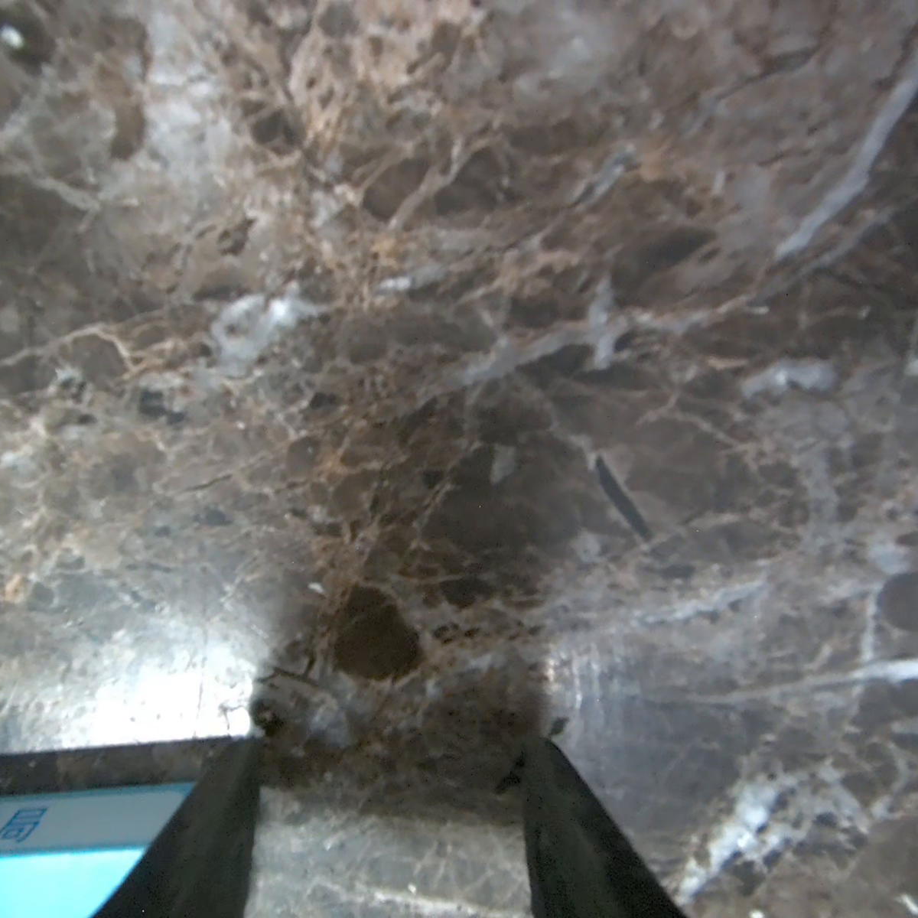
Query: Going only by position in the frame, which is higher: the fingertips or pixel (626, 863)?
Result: The fingertips.
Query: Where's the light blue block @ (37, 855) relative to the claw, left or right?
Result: Left.
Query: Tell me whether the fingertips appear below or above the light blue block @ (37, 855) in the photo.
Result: Above.
